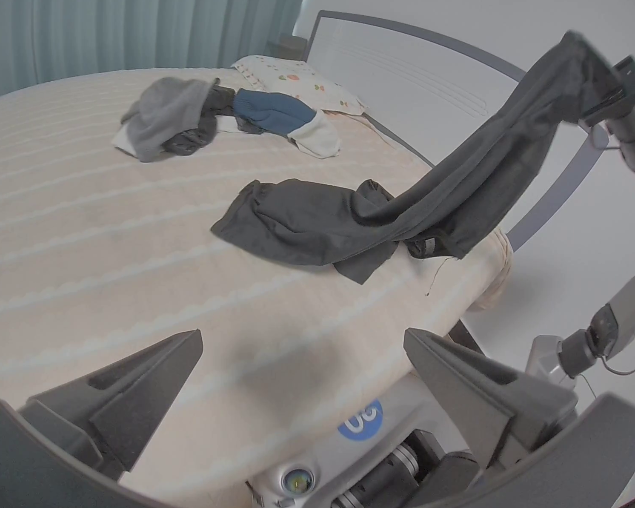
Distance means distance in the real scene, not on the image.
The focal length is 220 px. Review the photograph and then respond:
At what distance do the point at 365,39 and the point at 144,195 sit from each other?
1094mm

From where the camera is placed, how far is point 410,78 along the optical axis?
64.4 centimetres

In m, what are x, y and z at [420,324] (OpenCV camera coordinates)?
(0.154, 0.107, 0.313)

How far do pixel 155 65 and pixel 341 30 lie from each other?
111.9 cm

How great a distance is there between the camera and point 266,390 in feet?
0.662

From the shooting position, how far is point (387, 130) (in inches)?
31.56

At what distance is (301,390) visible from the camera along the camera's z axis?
8.36 inches

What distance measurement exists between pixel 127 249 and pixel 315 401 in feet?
0.940

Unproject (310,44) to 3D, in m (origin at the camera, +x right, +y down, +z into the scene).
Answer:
(-0.017, -1.241, 0.971)

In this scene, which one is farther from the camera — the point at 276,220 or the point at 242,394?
the point at 276,220

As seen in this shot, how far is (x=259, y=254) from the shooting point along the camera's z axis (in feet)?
0.961

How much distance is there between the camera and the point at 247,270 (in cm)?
27.5

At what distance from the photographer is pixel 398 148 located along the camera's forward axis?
744 mm

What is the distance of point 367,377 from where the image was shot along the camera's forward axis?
24.4 cm

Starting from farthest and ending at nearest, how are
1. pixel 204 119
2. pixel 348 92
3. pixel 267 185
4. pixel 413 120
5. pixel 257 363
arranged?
pixel 348 92
pixel 413 120
pixel 204 119
pixel 267 185
pixel 257 363

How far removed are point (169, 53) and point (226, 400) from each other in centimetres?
166.8

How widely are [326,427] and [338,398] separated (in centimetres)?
3.5

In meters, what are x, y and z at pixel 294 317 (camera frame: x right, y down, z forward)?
(-0.027, 0.075, 0.260)

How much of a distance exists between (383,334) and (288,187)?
0.258m

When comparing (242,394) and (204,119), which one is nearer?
(242,394)

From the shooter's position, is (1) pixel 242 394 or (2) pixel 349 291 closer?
(1) pixel 242 394

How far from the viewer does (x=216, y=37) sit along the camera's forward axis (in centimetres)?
88.2

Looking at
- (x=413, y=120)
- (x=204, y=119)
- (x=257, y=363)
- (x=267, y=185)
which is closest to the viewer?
(x=257, y=363)
